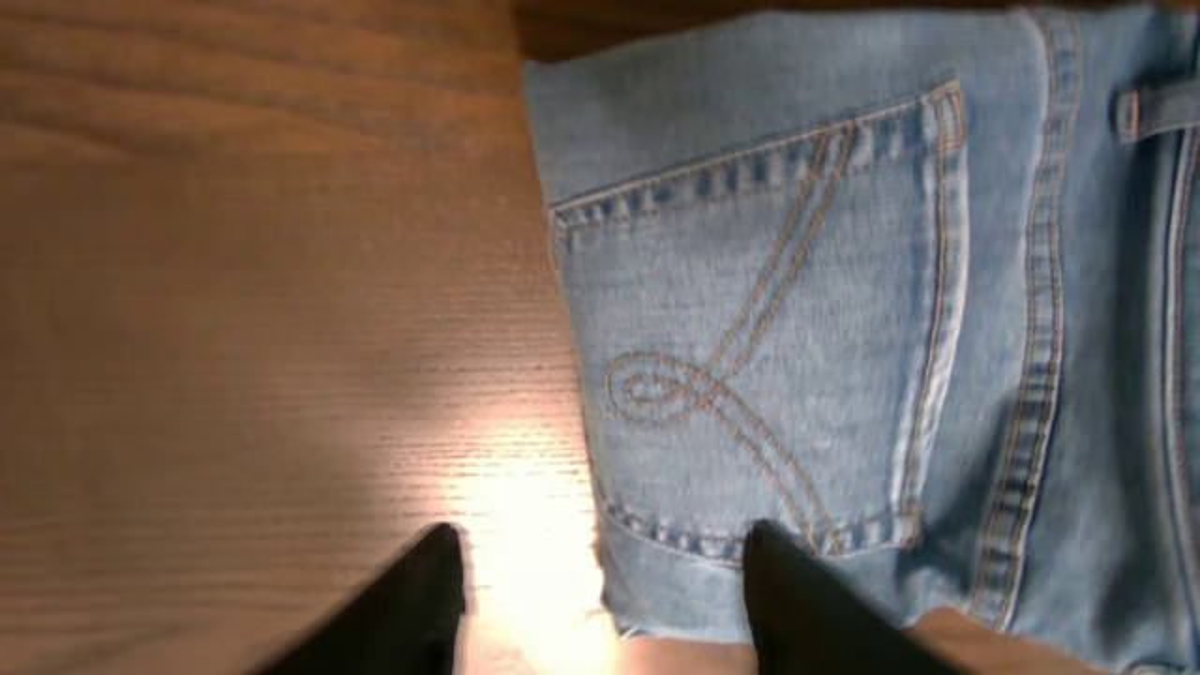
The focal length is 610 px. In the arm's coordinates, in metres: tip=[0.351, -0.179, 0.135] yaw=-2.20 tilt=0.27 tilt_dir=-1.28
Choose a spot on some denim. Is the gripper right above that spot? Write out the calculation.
Denim: at (968, 477)
Going straight down, the gripper lands at: (539, 338)
Offset right in the image: about 0.182 m
Offset up in the image: about -0.063 m
Image right, in the arm's axes = (cos(yaw), sin(yaw)) = (cos(-2.20), sin(-2.20)) = (-0.589, -0.808)
Image up, in the arm's axes = (-sin(yaw), cos(yaw)) = (0.808, -0.589)
Move = offset right * image right + offset up * image up = 0.182 * (-0.589, -0.808) + (-0.063) * (0.808, -0.589) = (-0.158, -0.110) m
New position = tip + move = (0.351, -0.179) + (-0.158, -0.110) = (0.193, -0.289) m
Distance to move = sqrt((-0.158)^2 + (-0.110)^2) = 0.193 m
Lined up (within 0.02 m)? 0.193 >= 0.02, so no
